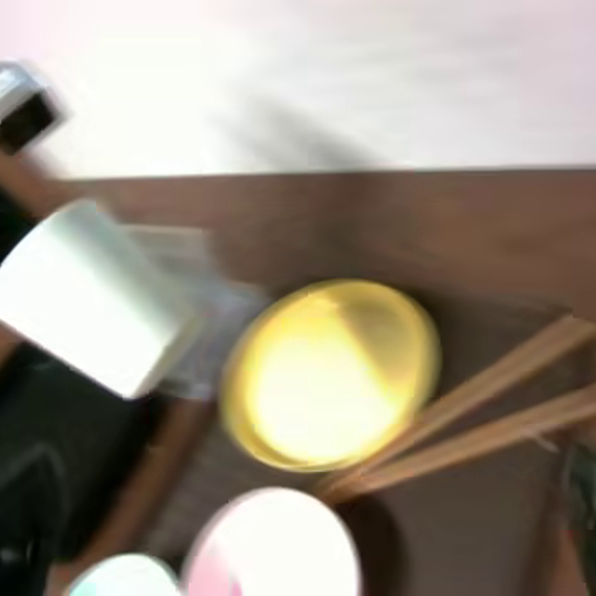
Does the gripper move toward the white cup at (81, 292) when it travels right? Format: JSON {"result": false}
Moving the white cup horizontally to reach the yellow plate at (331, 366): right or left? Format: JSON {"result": "right"}
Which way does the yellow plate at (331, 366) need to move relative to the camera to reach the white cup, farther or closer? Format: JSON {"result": "closer"}
